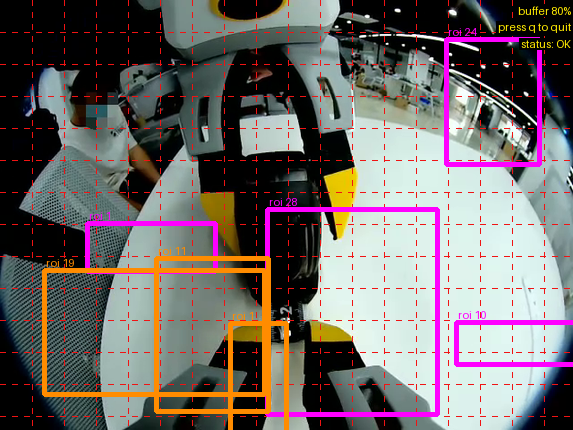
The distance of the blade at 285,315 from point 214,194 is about 89 millimetres.
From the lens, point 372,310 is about 130 millimetres away.
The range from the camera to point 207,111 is 87 millimetres.
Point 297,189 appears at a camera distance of 90 millimetres.
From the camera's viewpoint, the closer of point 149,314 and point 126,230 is point 149,314.
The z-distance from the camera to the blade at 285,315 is 119 millimetres.
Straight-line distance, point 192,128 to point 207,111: 13 millimetres.
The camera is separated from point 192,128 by 86 millimetres.
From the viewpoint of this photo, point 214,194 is 103 millimetres away.
